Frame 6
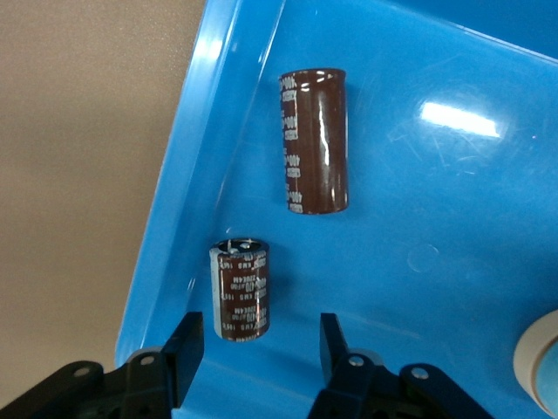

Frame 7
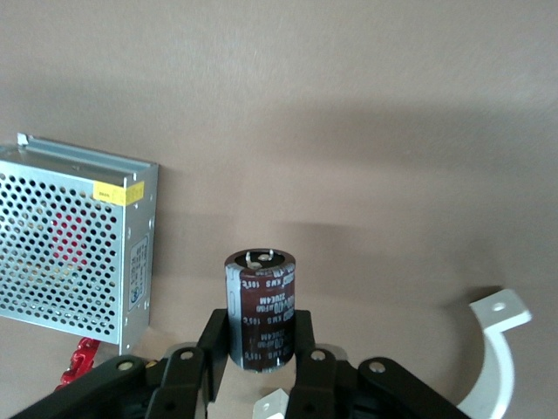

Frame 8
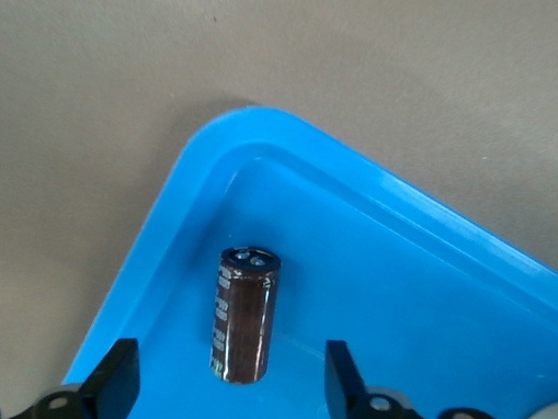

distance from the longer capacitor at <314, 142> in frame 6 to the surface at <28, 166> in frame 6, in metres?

0.165 m

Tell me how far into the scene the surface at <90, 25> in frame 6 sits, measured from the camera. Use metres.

0.170 m

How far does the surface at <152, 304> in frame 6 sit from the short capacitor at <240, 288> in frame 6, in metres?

0.046 m

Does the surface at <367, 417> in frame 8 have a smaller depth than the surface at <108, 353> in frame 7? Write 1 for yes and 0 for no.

1

